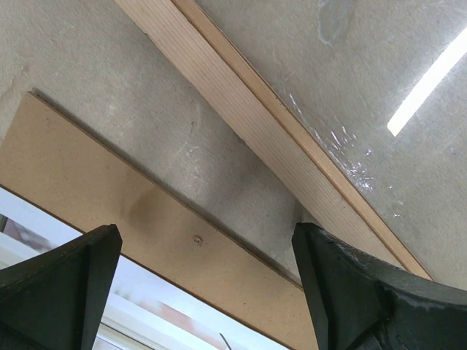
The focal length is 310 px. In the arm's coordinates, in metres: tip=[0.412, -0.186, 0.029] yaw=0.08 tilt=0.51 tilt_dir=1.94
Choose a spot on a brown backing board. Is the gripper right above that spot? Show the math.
Brown backing board: at (173, 21)
Going straight down, the gripper lands at: (211, 221)
Offset right in the picture ≈ -0.013 m
Offset up in the picture ≈ 0.089 m
Picture right, in the arm's axes = (cos(yaw), sin(yaw)) = (cos(0.08), sin(0.08)) = (0.997, 0.080)
Picture up, in the arm's axes = (-sin(yaw), cos(yaw)) = (-0.080, 0.997)
Move = offset right × picture right + offset up × picture up = -0.013 × (0.997, 0.080) + 0.089 × (-0.080, 0.997) = (-0.020, 0.088) m
Target = tip + move = (0.412, -0.186) + (-0.020, 0.088) = (0.392, -0.098) m
Distance to move = √((-0.020)² + 0.088²) = 0.090 m
Lined up (within 0.02 m)? 0.090 ≥ 0.02, so no
